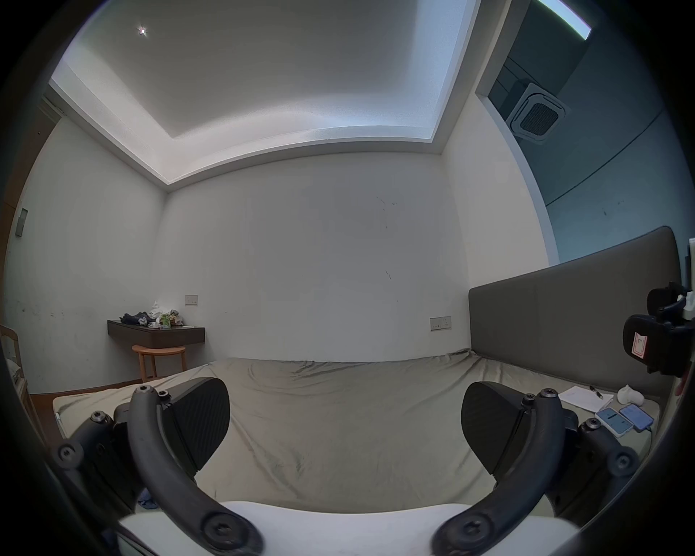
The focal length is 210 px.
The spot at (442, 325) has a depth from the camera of 1.5 meters.
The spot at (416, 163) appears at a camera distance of 1.7 meters.
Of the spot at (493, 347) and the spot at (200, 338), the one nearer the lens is the spot at (493, 347).
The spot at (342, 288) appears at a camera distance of 1.5 meters.
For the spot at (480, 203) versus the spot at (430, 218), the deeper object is the spot at (430, 218).
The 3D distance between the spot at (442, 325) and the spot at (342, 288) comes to 0.8 meters.
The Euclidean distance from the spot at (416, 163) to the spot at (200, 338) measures 2.6 meters.
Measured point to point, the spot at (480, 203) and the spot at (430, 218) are 0.5 meters apart.
